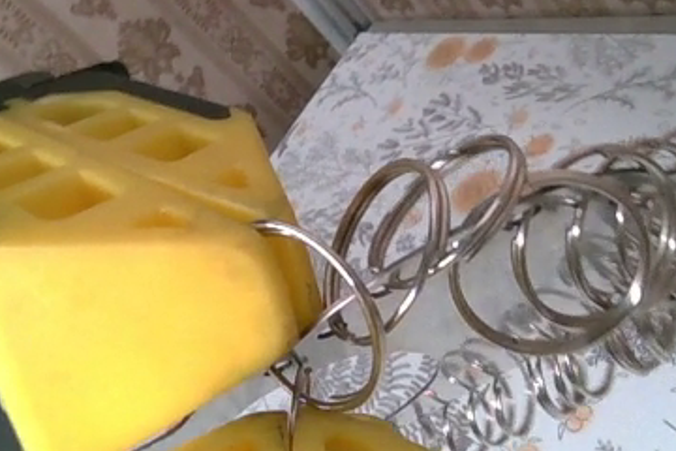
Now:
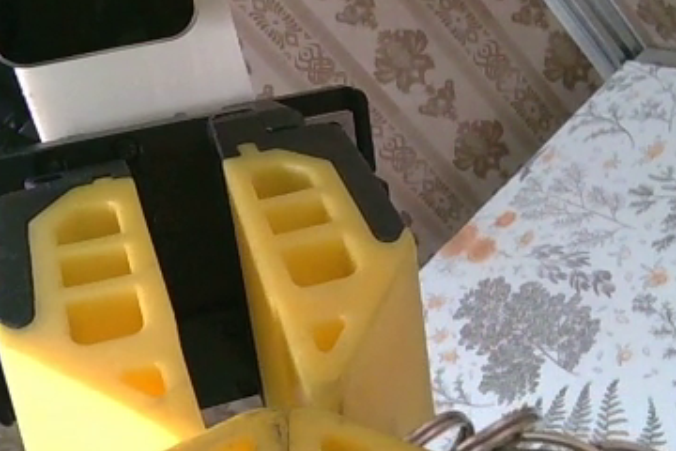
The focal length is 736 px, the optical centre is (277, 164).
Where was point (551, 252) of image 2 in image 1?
[316, 216]
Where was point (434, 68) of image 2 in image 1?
[181, 56]
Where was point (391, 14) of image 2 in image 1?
[129, 3]
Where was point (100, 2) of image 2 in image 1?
moved
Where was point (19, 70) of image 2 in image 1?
moved
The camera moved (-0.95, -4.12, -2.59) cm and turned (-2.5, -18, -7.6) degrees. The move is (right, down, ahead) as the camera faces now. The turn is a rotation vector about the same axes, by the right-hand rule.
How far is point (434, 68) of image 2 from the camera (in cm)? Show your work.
Match in image 1: (181, 56)
Lens distortion: small
Corrected for the turn = (181, 56) rotated by (2.5, 18, 7.6) degrees = (432, 25)
Parallax in y = 25 - 68 = -43 px
Pixels from centre = 25 - 164 = -139 px
Depth = (focal length · move down - pixels from centre · move ahead) / parallax = (736 · (-4.12) - (-139) · (-2.59)) / (-43) = (-3032.32 - 360.01) / (-43) = -3392.33 / (-43) = 78.9 cm
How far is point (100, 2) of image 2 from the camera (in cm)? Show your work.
Match in image 1: it moved, so can't triangulate
Depth by eye ≈ 15.0 cm
